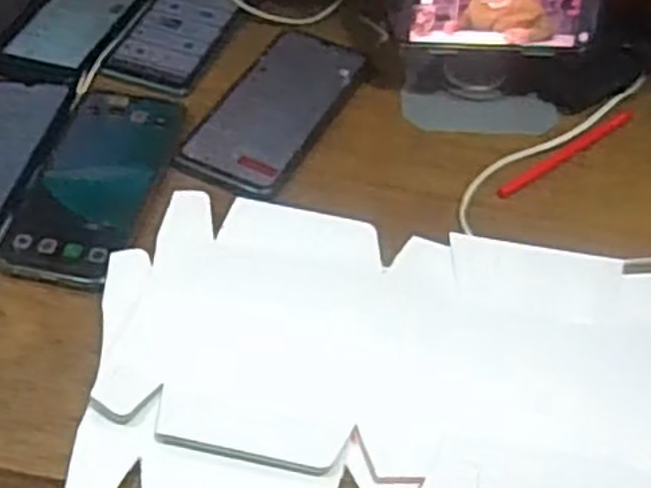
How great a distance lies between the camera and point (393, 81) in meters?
0.654

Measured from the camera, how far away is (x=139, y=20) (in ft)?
2.211

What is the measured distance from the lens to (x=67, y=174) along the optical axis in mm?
556

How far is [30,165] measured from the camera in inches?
22.06

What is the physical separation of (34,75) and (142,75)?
83 mm

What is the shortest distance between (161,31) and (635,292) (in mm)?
407

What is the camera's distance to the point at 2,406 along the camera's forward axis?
457 mm

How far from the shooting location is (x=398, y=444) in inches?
17.42

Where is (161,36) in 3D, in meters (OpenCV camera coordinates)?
(-0.131, -0.165, 0.666)

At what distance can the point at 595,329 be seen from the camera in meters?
0.493

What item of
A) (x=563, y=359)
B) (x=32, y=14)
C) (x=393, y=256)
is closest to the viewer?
(x=563, y=359)

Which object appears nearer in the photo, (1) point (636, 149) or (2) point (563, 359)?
(2) point (563, 359)

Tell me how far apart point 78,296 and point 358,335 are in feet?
0.562

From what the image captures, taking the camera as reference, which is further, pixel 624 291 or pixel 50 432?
pixel 624 291

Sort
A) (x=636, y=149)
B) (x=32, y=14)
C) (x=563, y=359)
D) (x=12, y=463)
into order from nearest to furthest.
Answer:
(x=12, y=463)
(x=563, y=359)
(x=636, y=149)
(x=32, y=14)

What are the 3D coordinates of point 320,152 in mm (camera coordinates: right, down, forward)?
(-4, -65, 595)

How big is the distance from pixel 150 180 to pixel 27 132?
99 mm

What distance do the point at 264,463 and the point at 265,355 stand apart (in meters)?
0.067

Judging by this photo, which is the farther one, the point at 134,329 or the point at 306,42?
the point at 306,42

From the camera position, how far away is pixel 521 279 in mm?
512

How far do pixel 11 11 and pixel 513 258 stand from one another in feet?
1.494

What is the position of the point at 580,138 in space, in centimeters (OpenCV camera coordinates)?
(18.4, -7.6, 62.0)

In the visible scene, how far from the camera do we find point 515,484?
429mm
